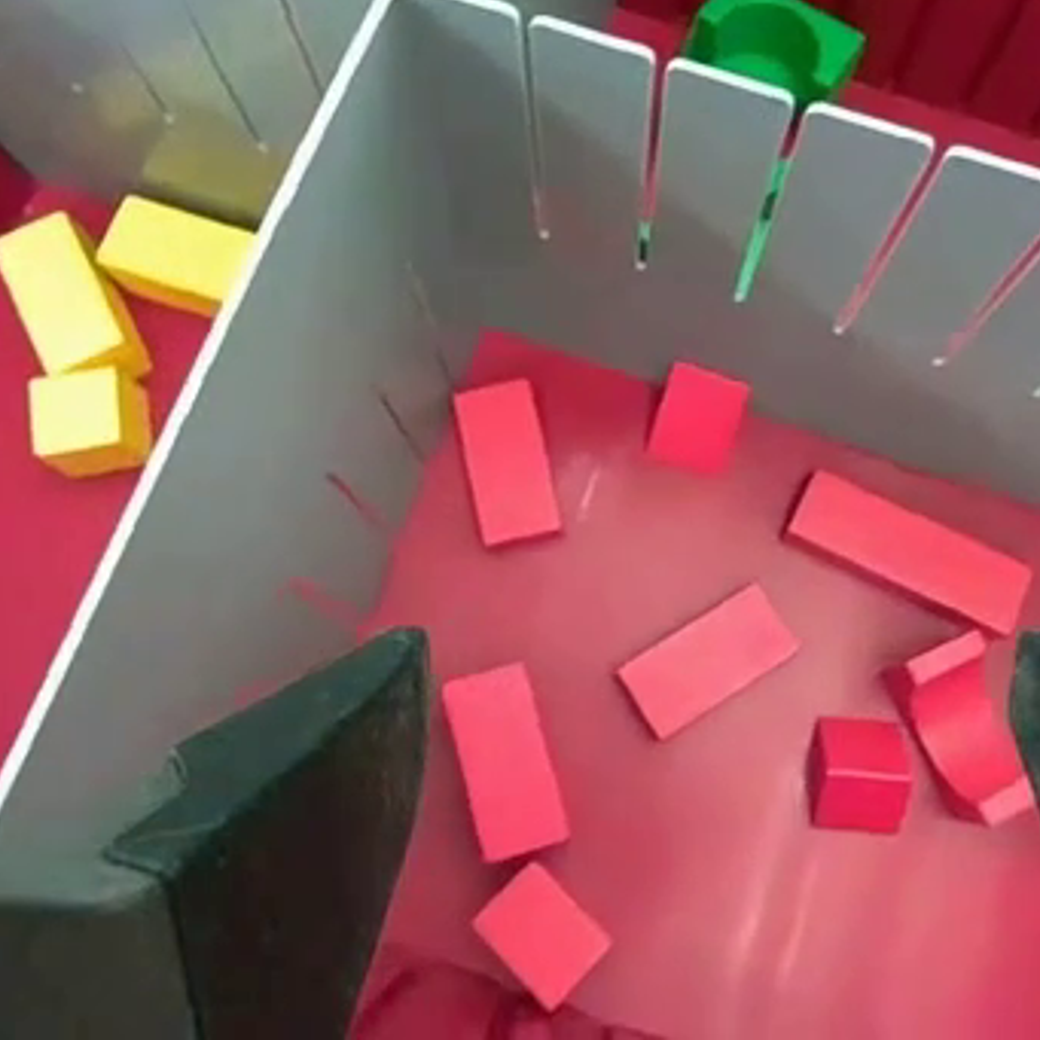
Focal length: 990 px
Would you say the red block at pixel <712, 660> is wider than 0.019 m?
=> Yes.
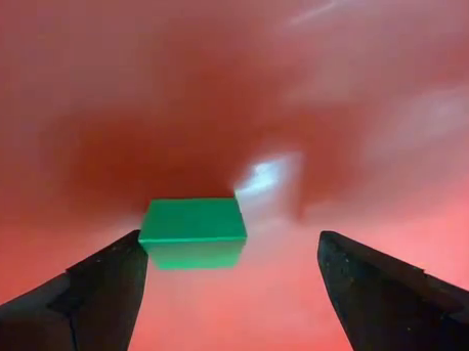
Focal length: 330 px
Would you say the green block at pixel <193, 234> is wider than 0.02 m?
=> Yes.
